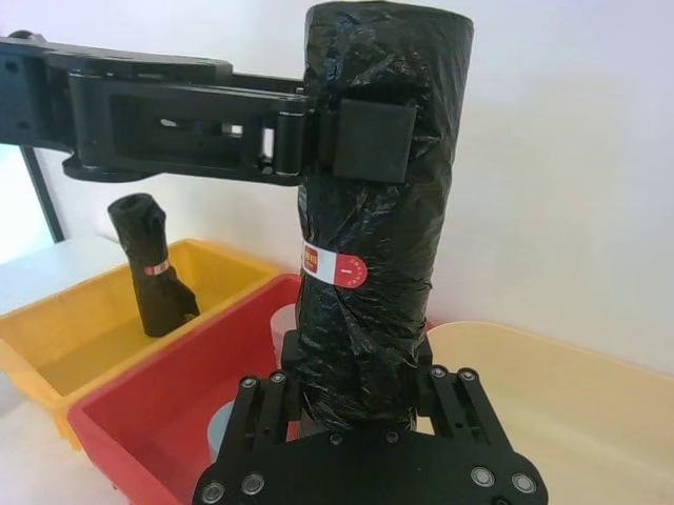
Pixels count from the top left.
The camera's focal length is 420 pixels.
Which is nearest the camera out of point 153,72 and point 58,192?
point 153,72
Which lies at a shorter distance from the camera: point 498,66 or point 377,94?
point 377,94
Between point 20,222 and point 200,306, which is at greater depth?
point 20,222
